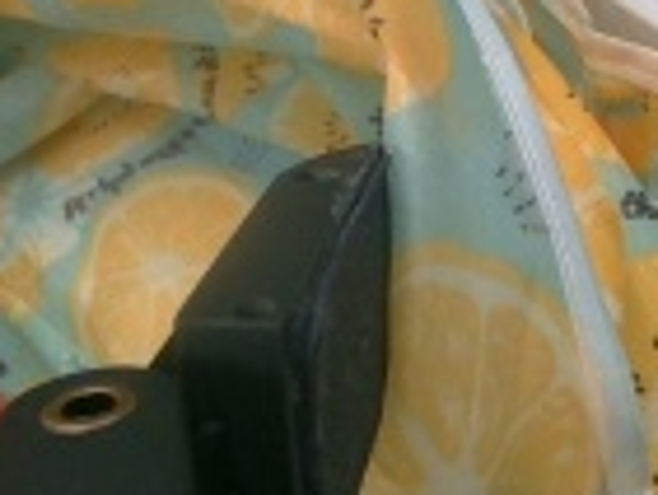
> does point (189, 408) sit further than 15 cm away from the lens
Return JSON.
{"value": false}
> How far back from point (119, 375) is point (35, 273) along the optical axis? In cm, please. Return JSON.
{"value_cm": 18.0}
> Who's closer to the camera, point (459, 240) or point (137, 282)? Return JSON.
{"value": "point (459, 240)"}
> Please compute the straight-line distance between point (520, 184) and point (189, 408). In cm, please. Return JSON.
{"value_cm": 4.7}
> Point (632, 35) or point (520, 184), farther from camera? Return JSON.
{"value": "point (632, 35)"}
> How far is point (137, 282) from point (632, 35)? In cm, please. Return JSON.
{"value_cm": 12.5}
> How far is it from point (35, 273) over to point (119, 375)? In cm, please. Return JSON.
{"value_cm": 18.7}
